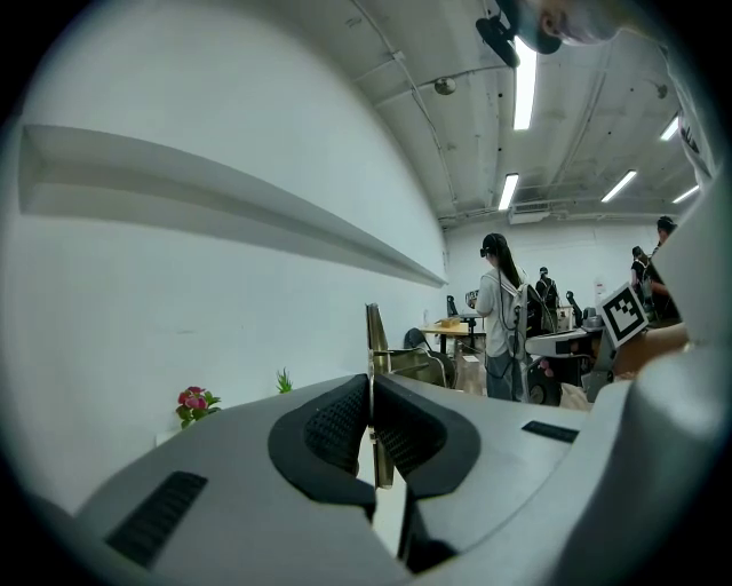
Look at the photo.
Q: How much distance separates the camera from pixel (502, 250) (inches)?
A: Around 41.3 in.
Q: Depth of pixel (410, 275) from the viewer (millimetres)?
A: 2016 mm, roughly.
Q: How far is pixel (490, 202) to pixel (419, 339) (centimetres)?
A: roughly 374.1 cm
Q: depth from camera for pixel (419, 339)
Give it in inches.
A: That's 72.6 in.
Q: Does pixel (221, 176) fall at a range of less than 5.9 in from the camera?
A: nope
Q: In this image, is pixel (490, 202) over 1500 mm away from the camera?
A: yep
